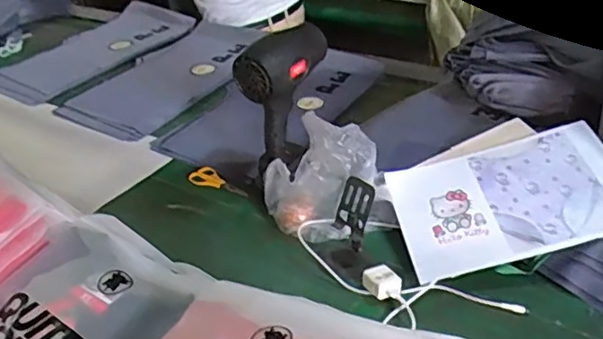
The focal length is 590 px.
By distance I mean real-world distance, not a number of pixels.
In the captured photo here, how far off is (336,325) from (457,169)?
20.96 inches

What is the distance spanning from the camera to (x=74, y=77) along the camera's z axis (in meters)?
1.445

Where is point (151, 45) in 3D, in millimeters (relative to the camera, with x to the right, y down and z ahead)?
(-406, -335, 1597)

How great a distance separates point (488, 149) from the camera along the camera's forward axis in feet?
3.094

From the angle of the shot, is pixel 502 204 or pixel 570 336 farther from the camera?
pixel 502 204

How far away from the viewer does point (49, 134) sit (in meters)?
1.277

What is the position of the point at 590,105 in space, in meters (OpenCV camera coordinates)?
(0.465, -0.103, 0.951)

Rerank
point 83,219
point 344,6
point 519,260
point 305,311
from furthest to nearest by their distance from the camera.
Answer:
point 344,6, point 519,260, point 83,219, point 305,311

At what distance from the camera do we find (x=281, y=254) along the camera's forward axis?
2.932ft

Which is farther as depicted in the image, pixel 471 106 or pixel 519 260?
pixel 471 106

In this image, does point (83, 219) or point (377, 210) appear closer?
point (83, 219)

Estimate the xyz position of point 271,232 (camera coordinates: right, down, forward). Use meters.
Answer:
(-0.048, 0.101, 0.941)

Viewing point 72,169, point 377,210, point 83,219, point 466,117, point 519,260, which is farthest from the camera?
point 72,169

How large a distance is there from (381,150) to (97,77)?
2.603 ft

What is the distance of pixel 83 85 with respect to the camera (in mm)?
1432

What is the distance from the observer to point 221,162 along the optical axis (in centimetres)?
113.5

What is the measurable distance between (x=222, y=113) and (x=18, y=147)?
16.92 inches

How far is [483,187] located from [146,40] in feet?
3.491

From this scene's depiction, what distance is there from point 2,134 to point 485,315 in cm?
98.8

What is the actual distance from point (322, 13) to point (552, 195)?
132.0 cm

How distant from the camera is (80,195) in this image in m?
1.330

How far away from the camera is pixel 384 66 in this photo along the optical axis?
4.602 ft

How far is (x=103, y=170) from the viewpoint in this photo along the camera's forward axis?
4.460 feet
